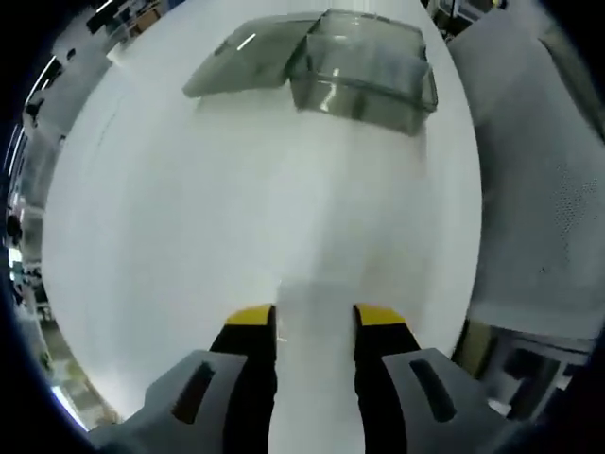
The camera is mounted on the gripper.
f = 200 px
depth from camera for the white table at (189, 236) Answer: About 5.8 inches from the camera.
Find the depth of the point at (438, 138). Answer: 6.1 inches or so.
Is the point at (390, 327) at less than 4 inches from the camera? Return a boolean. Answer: True
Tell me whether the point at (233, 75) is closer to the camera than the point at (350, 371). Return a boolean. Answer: False
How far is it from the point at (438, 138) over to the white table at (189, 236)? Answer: approx 9.6 inches
